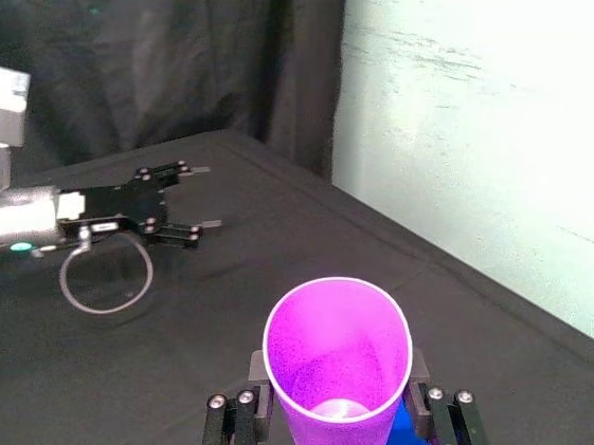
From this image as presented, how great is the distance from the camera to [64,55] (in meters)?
0.705

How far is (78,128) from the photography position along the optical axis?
2.528ft

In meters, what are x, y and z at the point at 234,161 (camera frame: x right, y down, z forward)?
(-0.116, -0.114, 0.784)

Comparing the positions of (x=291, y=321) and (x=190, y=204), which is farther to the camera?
(x=190, y=204)

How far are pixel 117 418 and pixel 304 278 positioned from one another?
24.2 cm

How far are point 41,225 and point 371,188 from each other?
0.775 meters

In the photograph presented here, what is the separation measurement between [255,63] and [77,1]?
0.319m

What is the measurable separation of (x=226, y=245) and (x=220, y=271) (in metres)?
0.053

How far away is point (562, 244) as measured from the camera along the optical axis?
2.185ft

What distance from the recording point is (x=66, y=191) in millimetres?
413

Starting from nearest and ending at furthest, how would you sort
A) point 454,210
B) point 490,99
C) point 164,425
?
point 164,425 < point 490,99 < point 454,210

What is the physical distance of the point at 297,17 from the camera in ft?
2.760

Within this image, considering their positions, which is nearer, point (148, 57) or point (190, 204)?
point (190, 204)

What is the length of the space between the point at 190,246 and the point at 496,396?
31.8cm

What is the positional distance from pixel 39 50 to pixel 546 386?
0.838m

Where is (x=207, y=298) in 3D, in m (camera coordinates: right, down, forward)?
(-0.103, 0.087, 0.478)

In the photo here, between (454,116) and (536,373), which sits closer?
(536,373)

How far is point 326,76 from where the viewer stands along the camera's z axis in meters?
0.853

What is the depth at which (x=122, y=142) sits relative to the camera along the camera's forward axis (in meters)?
0.820

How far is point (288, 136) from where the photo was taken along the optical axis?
0.999m

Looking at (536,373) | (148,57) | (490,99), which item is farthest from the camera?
(148,57)

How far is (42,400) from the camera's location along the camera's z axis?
1.222ft

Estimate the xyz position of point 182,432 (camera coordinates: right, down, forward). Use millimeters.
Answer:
(-95, 176, 343)
